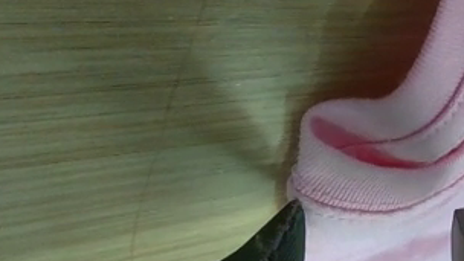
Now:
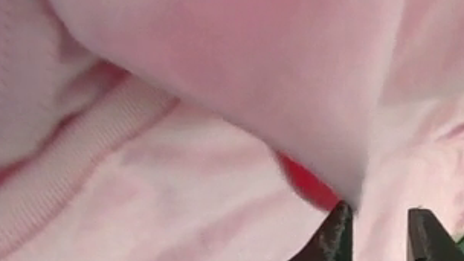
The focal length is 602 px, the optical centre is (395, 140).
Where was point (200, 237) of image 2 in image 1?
[412, 243]
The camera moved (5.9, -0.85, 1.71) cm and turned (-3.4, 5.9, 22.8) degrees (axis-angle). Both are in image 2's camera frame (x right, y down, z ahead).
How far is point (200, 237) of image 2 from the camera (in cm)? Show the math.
Same point in image 1: (412, 243)
Lens distortion: small
Corrected for the turn = (412, 243) rotated by (3.4, -5.9, -22.8) degrees = (383, 205)
Disparity in x = 383 - 200 = 183 px
Pixels from centre = 383 - 395 = -12 px
Depth = (focal length * move right - pixels from centre * move ahead) / disparity = (602 * 5.9 - (-12) * 1.71) / 183 = (3551.8 - (-20.52)) / 183 = 3572.32 / 183 = 19.5 cm
